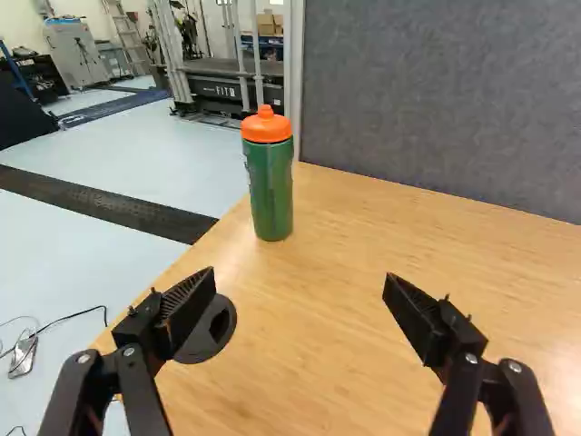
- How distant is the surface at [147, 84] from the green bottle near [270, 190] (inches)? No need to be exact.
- approximately 249 inches
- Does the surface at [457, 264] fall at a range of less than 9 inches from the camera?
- no
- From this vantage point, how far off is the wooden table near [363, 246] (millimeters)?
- approximately 412 millimeters
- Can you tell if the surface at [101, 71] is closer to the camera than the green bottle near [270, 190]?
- no
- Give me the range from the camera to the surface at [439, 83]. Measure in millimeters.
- approximately 443 millimeters
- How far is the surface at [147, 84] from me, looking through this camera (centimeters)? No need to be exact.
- approximately 474 centimeters
